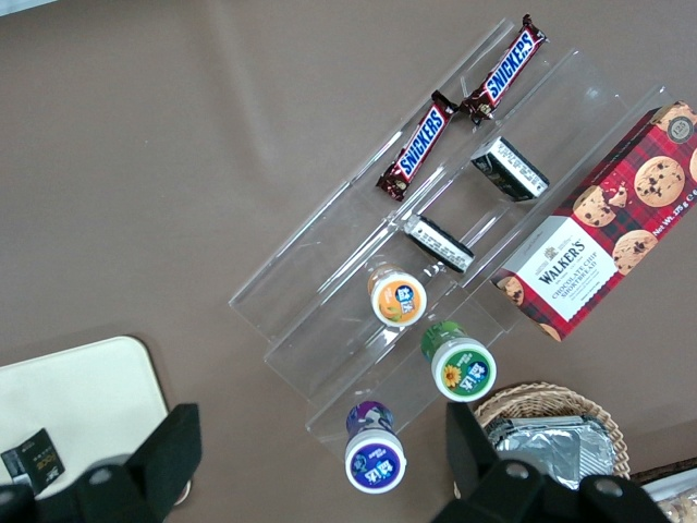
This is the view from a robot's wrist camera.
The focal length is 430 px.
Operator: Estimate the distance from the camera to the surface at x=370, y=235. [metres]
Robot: 0.575 m, roughly.
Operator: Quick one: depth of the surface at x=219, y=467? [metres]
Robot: 0.608 m or so.
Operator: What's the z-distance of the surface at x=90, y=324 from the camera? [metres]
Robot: About 0.579 m.
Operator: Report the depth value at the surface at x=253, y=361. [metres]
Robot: Approximately 0.595 m.
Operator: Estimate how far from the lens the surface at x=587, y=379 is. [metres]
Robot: Around 0.621 m.
